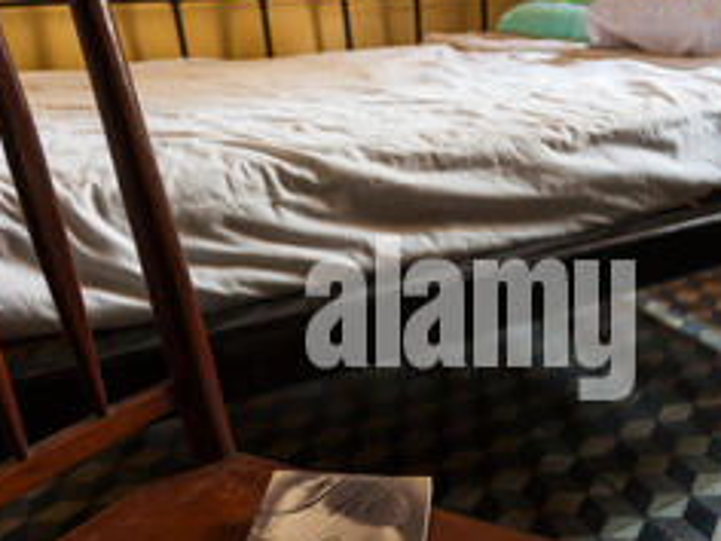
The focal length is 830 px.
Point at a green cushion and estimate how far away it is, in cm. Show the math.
Location: (548, 19)
Edge pixels: (499, 19), (581, 19)
Span in the image = 581 - 499 = 82 px
Physical span ≈ 15.6 cm
Distance = focal length × physical span / span in the image = 830 × 15.6 / 82 = 157.9 cm
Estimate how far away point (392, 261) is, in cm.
79.3
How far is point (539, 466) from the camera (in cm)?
115.7
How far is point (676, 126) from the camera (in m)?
0.92
